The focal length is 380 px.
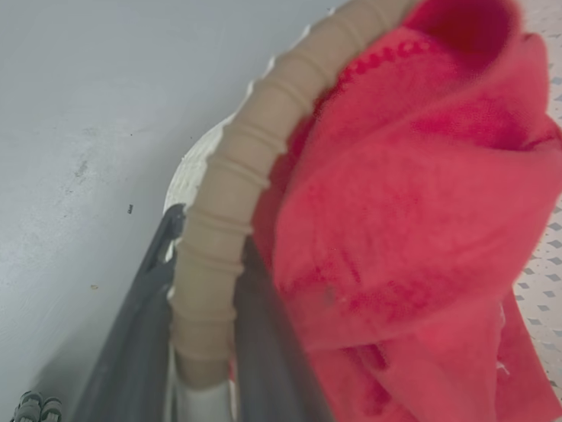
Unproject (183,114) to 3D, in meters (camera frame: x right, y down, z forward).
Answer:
(-0.112, -0.111, 0.414)

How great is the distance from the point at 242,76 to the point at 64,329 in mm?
354

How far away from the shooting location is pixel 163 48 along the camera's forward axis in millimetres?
408

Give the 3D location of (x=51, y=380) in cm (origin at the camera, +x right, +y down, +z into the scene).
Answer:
(-25.0, 18.8, 37.8)

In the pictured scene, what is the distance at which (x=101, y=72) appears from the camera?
1.250 ft

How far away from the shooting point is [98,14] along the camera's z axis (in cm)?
37.8

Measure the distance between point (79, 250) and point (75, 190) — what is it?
6.6cm

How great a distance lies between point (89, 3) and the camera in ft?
1.23

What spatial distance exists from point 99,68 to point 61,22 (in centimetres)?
6.4

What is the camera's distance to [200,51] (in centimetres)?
42.5

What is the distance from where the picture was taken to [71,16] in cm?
36.6

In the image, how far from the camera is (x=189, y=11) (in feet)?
1.37

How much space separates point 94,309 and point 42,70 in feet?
0.88

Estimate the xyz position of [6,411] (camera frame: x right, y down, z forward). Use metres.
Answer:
(-0.295, 0.221, 0.364)

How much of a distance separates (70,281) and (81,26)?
0.935ft

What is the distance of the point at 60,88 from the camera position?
364 millimetres

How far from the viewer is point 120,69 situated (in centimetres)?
38.9

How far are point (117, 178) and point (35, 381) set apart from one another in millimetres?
241
